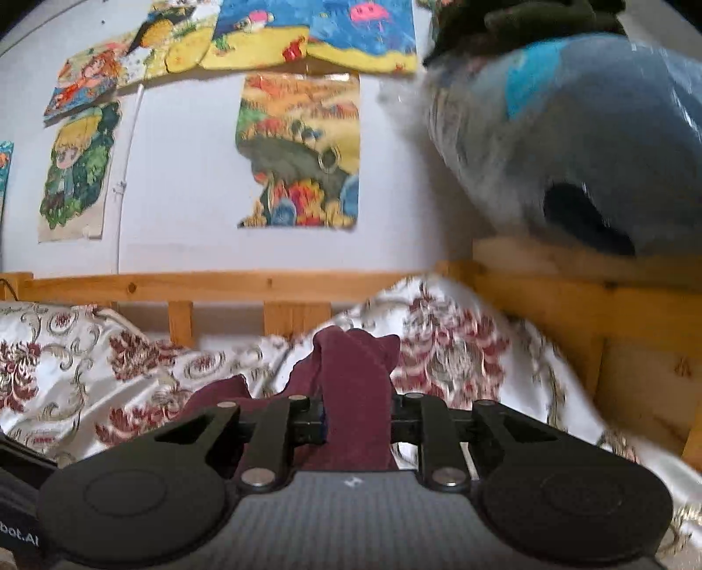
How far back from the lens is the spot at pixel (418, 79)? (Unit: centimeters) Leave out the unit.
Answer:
60.7
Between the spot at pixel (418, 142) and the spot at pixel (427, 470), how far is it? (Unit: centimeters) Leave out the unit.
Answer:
69.6
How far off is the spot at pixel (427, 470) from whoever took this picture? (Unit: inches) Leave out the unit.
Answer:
2.3
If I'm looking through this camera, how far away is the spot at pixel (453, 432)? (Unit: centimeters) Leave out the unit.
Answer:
7.6
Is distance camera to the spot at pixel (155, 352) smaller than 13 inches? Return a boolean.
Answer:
false
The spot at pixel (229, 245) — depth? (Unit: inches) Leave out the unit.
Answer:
24.1
